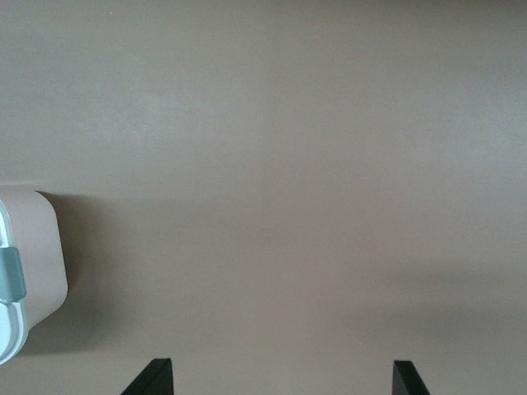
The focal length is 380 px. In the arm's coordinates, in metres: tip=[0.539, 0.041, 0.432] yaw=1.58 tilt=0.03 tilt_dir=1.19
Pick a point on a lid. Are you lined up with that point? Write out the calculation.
Lid: at (13, 315)
Spot straight below the gripper: (294, 237)
Offset right in the picture ≈ -0.337 m
Offset up in the picture ≈ -0.069 m
Picture right, in the arm's axes = (cos(yaw), sin(yaw)) = (cos(1.58), sin(1.58)) = (-0.009, 1.000)
Picture up, in the arm's axes = (-sin(yaw), cos(yaw)) = (-1.000, -0.009)
Move = offset right * picture right + offset up * picture up = -0.337 * (-0.009, 1.000) + (-0.069) * (-1.000, -0.009) = (0.072, -0.336) m
New position = tip + move = (0.539, 0.041) + (0.072, -0.336) = (0.611, -0.295) m
Length of the move = sqrt(0.072^2 + (-0.336)^2) = 0.344 m
Lined up (within 0.02 m)? 0.344 >= 0.02, so no
